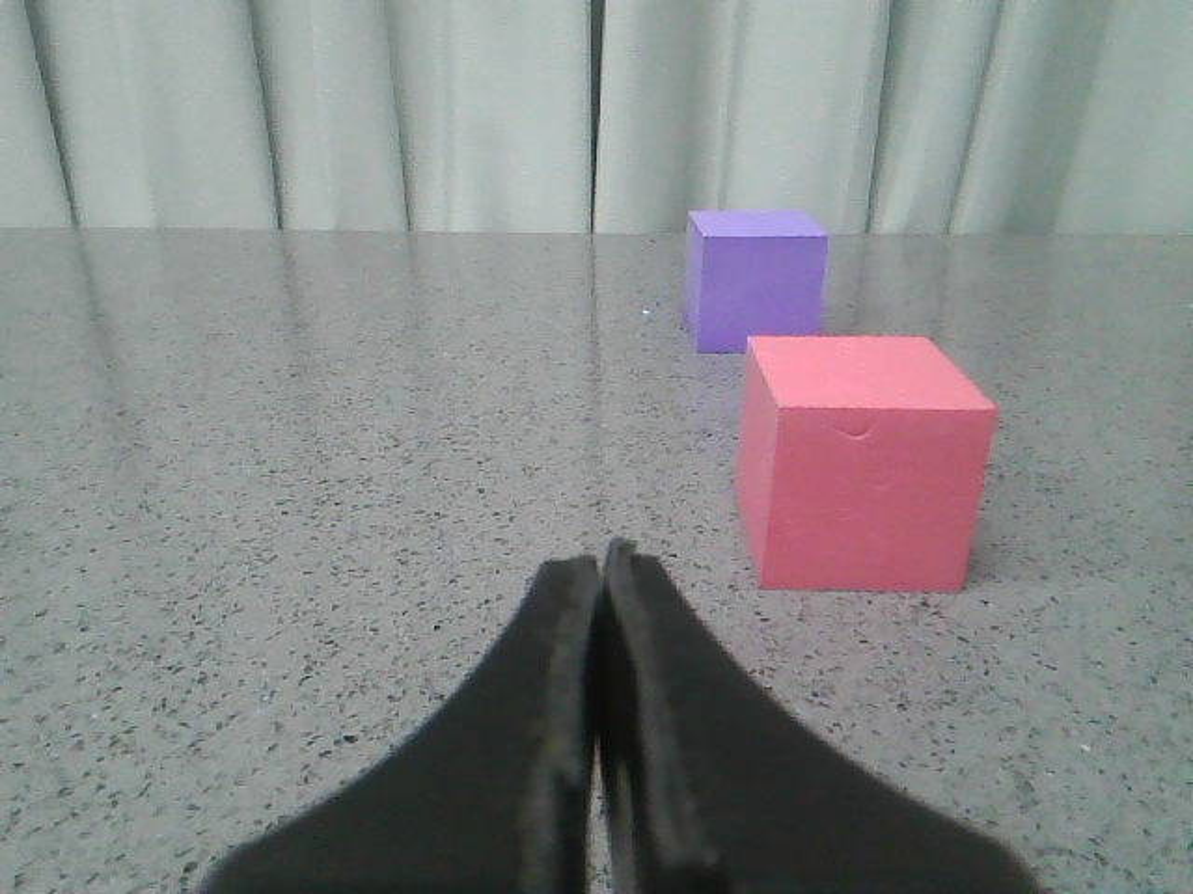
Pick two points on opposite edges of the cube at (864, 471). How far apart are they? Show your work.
Actual span ≈ 8.0 cm
Endpoints: (860, 589), (870, 338)
Span in pixels = √((870 - 860)² + (589 - 338)²) = 251 px
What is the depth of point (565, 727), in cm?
7.9
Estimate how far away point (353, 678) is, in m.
0.235
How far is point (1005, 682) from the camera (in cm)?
23.4
